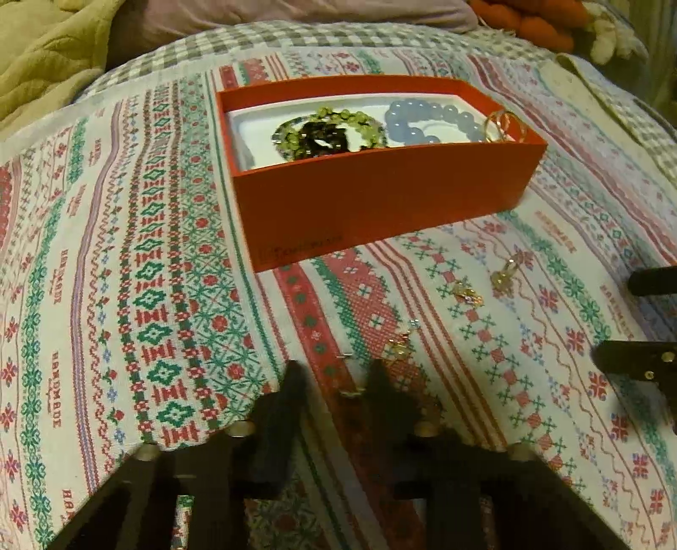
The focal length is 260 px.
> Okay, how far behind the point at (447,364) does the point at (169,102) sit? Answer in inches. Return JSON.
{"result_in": 3.8}
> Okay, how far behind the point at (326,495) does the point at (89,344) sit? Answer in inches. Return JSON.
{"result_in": 0.8}
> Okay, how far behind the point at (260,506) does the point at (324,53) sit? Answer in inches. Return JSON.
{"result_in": 7.0}
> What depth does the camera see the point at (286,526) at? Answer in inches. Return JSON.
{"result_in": 3.1}
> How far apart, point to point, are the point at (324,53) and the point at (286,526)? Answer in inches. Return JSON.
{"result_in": 15.2}
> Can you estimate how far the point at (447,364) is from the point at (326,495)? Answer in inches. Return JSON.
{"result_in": 2.9}
